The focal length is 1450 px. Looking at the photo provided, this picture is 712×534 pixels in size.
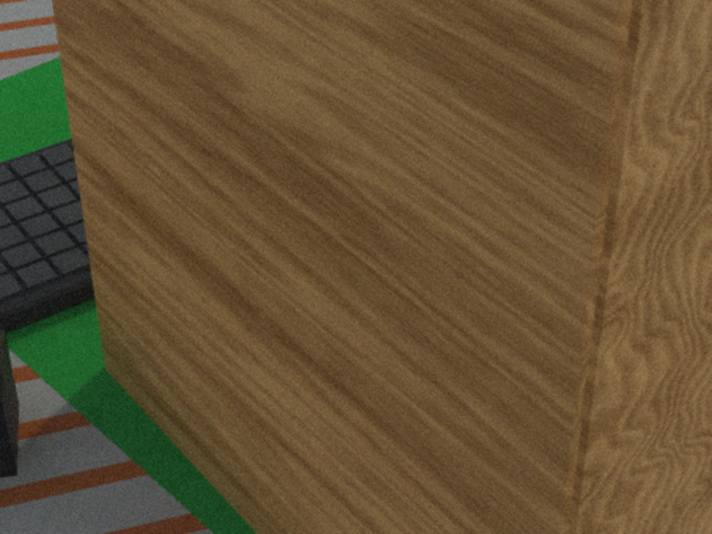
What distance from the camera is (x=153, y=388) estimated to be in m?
0.667

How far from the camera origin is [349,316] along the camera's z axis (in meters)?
0.482

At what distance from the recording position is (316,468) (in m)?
0.551

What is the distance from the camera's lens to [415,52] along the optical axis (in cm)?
39.2

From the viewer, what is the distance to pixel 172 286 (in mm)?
601

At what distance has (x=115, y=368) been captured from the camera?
700 millimetres

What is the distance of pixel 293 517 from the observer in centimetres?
58.9

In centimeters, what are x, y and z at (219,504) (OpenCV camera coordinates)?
(-6.0, 10.5, 64.2)

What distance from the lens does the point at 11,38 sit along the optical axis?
38.44 inches

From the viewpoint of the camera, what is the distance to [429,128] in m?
0.401

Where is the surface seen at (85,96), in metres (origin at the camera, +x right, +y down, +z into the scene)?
(-0.112, -0.070, 0.600)
